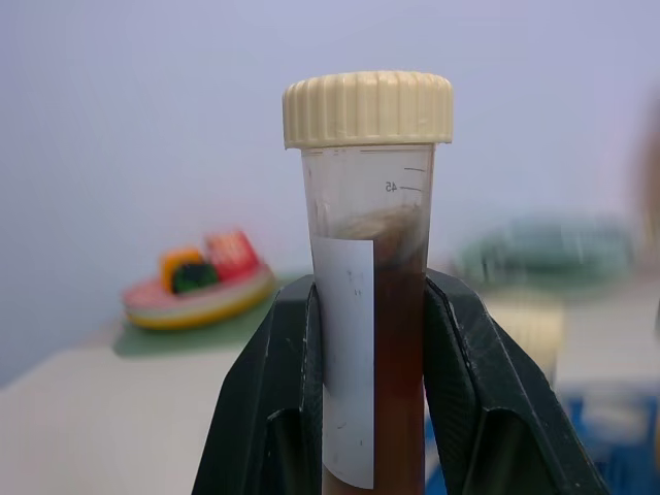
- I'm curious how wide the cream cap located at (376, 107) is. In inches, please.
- The breadth of the cream cap located at (376, 107) is about 0.5 in.
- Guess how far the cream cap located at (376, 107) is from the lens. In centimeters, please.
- The distance from the camera to the cream cap located at (376, 107) is 6.9 cm.
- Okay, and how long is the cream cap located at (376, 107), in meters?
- The actual length of the cream cap located at (376, 107) is close to 0.031 m.
